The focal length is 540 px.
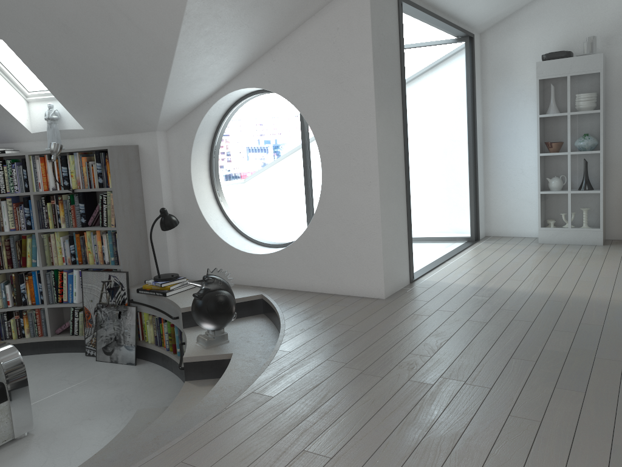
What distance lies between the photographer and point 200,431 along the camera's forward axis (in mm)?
2357

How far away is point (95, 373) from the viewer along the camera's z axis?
4.93 meters

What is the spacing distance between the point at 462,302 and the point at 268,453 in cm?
229

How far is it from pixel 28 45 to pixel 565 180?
84.9ft

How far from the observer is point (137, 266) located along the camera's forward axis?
5315 mm

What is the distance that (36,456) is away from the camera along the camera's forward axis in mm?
3552

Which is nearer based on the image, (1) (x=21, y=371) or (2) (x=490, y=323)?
(2) (x=490, y=323)

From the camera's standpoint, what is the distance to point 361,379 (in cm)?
279

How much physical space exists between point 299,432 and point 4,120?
4573 millimetres

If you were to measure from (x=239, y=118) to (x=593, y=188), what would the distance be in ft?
68.1

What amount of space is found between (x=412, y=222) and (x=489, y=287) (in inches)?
945

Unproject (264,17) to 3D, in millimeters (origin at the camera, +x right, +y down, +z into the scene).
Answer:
(-340, -1460, 3935)

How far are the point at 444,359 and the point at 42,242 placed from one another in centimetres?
428

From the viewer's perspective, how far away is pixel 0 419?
3656mm

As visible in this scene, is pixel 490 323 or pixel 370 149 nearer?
pixel 490 323

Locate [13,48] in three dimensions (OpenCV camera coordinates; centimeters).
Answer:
(-241, -137, 436)

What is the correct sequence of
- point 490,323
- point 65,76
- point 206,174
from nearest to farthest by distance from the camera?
point 490,323 → point 65,76 → point 206,174

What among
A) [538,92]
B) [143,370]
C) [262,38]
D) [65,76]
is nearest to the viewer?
[262,38]

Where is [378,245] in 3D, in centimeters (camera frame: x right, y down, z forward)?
(53, 22, 420)

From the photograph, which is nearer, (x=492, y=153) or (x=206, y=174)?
(x=206, y=174)

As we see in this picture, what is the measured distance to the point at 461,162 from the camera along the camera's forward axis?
90.3 ft

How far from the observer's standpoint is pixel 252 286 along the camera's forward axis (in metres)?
4.94

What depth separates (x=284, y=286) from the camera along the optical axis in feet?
15.6
